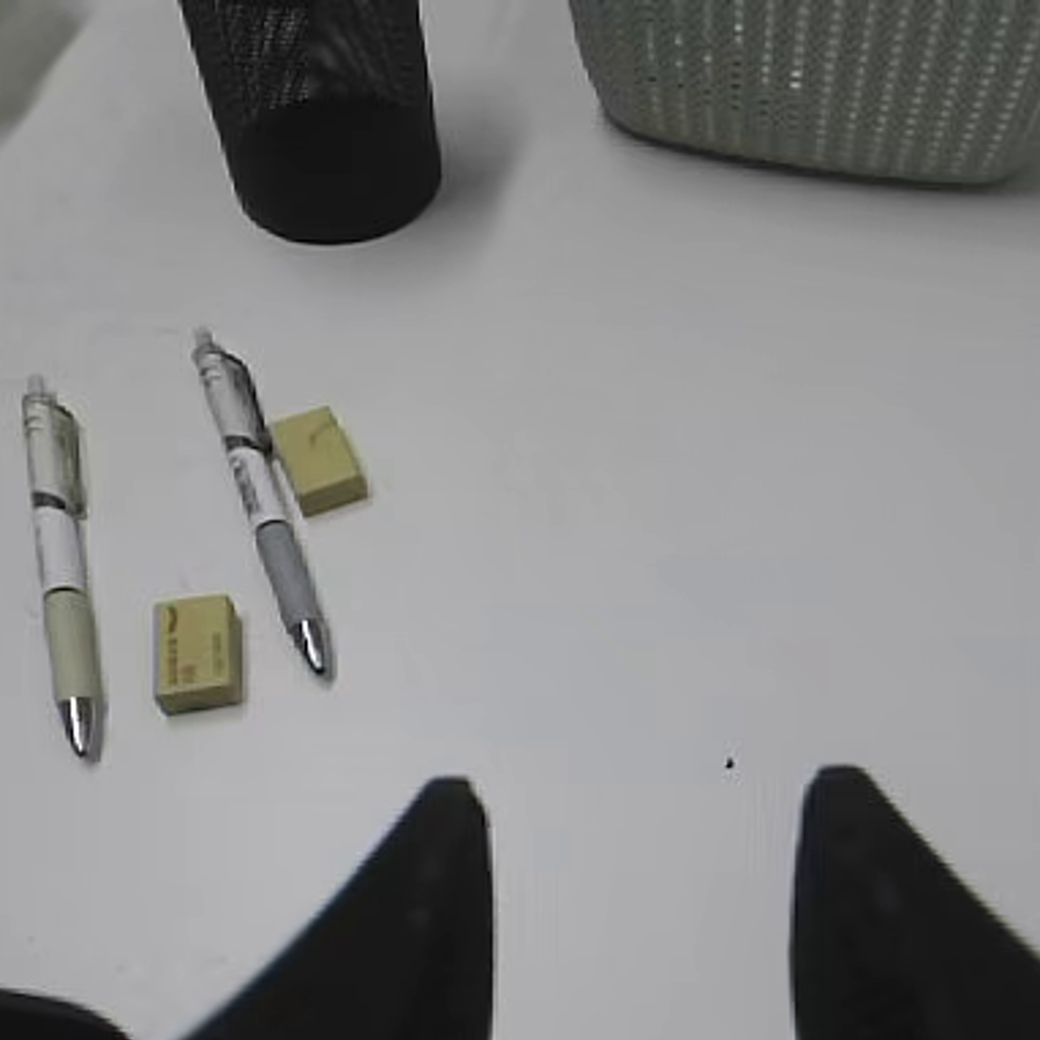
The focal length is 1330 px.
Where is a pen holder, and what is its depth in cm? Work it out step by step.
Pixel: (319, 88)
Edges: (220, 127), (430, 98)
Size in pixels = √((430 − 220)² + (127 − 98)²) = 212 px
Actual size ≈ 7.1 cm
Depth = focal length × actual size ÷ size in pixels = 1330 × 7.1 ÷ 212 = 44.5 cm
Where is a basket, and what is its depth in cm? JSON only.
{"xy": [937, 93], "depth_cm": 46.0}
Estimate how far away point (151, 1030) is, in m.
0.32
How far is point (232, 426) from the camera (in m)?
0.42
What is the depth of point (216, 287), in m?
0.46
